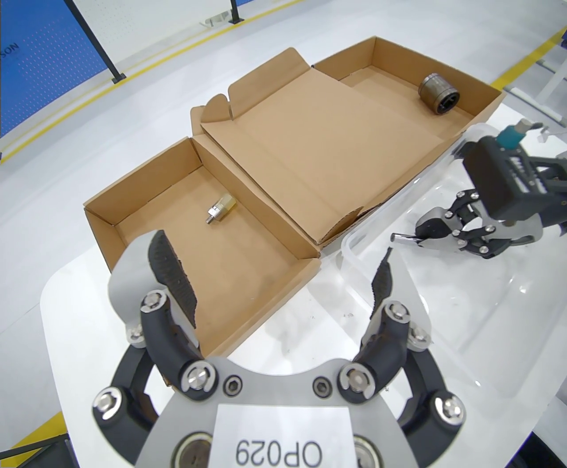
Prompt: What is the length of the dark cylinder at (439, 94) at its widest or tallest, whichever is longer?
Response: 8.4 centimeters

